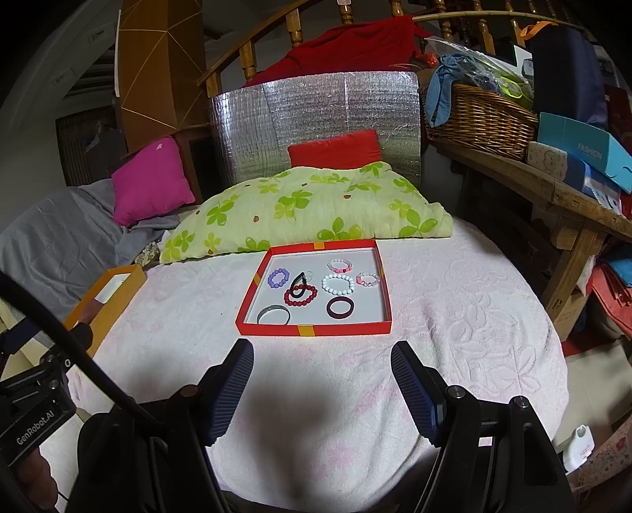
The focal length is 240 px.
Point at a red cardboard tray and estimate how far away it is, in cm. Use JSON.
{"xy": [316, 329], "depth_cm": 38.7}
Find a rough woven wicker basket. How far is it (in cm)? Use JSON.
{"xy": [481, 118], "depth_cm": 49.6}
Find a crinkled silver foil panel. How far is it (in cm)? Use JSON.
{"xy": [316, 115], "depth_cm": 93.5}
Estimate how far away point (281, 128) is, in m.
0.99
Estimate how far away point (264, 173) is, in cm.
114.1
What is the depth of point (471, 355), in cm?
32.2
